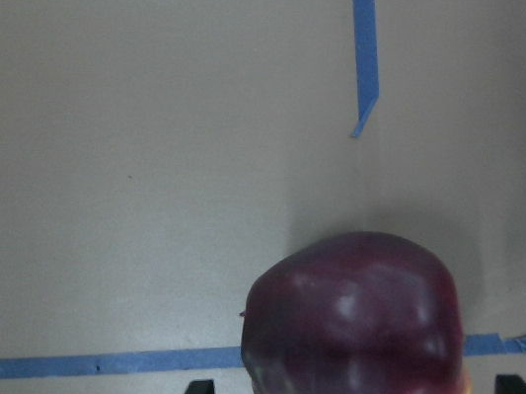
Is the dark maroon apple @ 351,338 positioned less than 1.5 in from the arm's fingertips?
yes
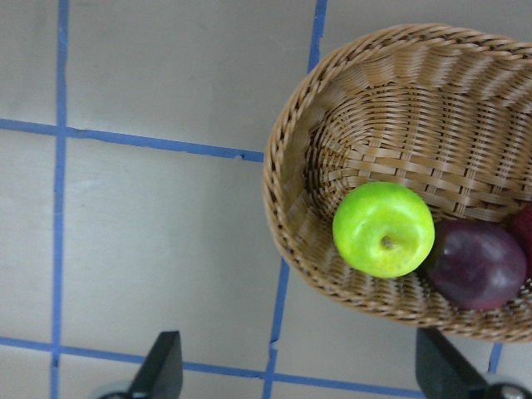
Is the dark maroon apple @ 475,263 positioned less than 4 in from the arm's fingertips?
no
